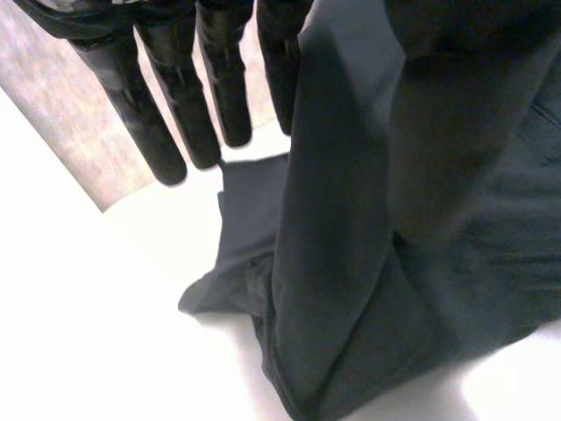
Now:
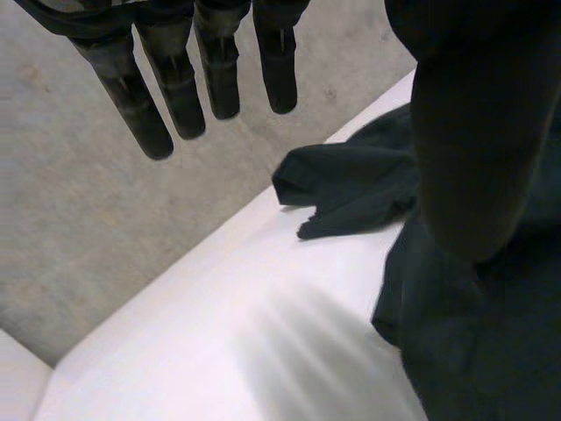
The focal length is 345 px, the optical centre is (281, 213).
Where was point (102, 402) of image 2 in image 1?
[135, 242]
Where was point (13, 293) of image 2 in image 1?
[78, 141]
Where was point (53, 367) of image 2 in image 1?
[102, 212]
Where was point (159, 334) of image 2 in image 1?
[191, 203]
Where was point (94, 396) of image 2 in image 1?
[129, 237]
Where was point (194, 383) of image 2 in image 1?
[208, 244]
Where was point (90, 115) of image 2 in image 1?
out of view
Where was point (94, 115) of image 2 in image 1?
out of view
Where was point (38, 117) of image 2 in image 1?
out of view
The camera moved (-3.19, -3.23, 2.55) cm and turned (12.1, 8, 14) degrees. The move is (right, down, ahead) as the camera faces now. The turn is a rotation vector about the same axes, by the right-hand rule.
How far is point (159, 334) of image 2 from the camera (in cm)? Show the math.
Match in image 1: (191, 203)
Lens distortion: small
Without the rotation = (191, 203) rotated by (-12.1, -8, -14) degrees = (144, 307)
Parallax in y = 307 − 334 = -27 px
Pixels from centre = 307 − 213 = 94 px
Depth = (focal length × move down − pixels from centre × move ahead) / parallax = (345 × (-3.23) − 94 × 2.55) / (-27) = (-1114.35 − 239.7) / (-27) = -1354.05 / (-27) = 50.1 cm
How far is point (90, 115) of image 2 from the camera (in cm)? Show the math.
Match in image 1: out of view, so can't triangulate
Depth by eye ≈ 59.9 cm
